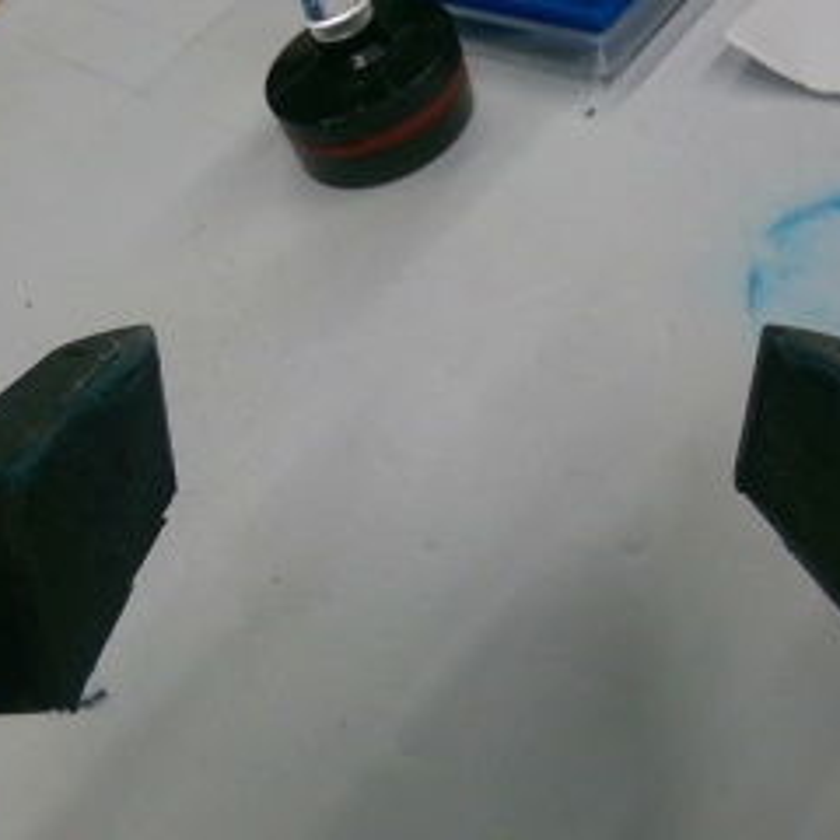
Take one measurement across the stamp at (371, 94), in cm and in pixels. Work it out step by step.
Real size ≈ 5.3 cm
Endpoints: (267, 94), (470, 94)
Size in pixels = 470 − 267 = 203 px
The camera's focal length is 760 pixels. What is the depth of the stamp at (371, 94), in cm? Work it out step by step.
Depth = focal length × real size / size in pixels = 760 × 5.3 / 203 = 19.8 cm
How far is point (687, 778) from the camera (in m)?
0.111
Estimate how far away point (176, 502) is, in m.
0.166
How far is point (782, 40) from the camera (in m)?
0.180
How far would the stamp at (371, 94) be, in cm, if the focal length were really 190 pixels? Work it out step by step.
Depth = focal length × real size / size in pixels = 190 × 5.3 / 203 = 5.0 cm
